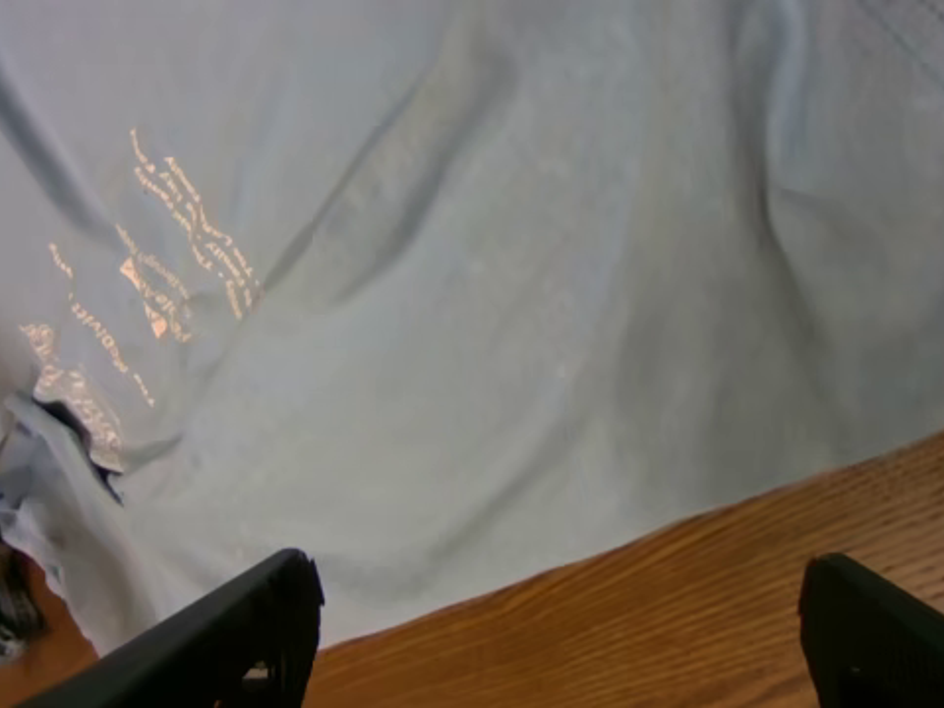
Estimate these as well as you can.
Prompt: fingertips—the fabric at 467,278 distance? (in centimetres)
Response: 11.7

